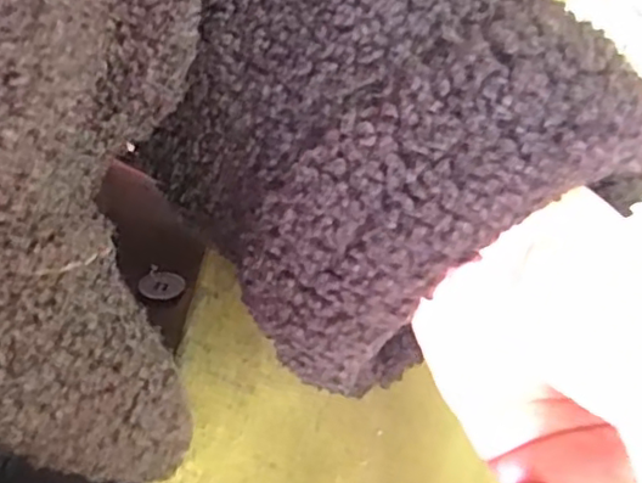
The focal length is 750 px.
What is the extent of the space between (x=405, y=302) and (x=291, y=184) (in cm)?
4.3

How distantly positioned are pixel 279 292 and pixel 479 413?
2.63 inches

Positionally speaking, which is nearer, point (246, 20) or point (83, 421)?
point (83, 421)

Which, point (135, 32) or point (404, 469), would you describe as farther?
point (404, 469)

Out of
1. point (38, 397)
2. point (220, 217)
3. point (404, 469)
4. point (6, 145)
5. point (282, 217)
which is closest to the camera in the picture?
point (6, 145)

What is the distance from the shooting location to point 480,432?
21.6cm

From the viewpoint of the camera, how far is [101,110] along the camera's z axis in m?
0.208

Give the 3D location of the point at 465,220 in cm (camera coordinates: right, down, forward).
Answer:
(3.4, -0.5, 18.0)

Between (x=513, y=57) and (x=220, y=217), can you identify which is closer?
(x=513, y=57)

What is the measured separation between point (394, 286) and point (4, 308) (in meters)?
0.093

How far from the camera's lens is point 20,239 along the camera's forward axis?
6.52 inches

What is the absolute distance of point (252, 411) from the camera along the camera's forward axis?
27.3cm

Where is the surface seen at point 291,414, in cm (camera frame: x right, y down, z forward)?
(-1.1, 6.3, 27.5)

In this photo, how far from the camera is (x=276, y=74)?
0.688 ft

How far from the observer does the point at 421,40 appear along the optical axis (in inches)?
7.78

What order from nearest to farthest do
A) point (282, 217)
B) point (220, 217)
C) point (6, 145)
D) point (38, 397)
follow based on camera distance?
point (6, 145) → point (38, 397) → point (282, 217) → point (220, 217)

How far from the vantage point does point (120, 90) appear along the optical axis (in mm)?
207

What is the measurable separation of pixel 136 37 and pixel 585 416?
0.515ft

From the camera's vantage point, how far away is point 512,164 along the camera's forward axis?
179 millimetres

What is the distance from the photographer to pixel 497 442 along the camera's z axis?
8.42 inches

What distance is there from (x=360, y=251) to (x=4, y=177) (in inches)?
3.38

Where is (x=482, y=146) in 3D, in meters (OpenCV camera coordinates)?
(0.038, -0.022, 0.181)

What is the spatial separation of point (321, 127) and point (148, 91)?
0.053 m
